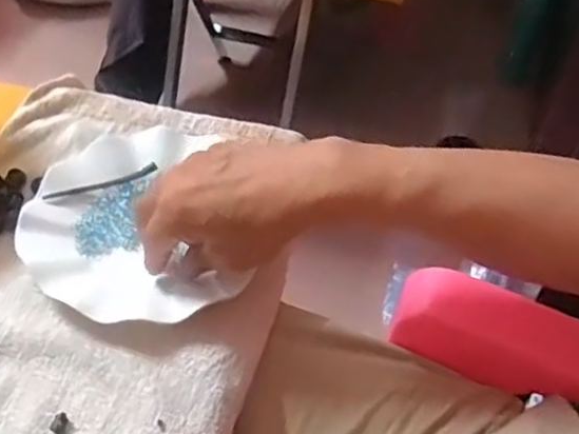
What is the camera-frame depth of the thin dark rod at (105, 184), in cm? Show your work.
Opposite edges: (42, 200), (158, 168)
True span across the line of sight ≈ 9.4 cm
Apparent span = √((158 - 42)² + (200 - 168)²) = 120 px
Focal length ≈ 680 px
Distance from the camera = focal length × true span / apparent span = 680 × 9.4 / 120 = 53.3 cm
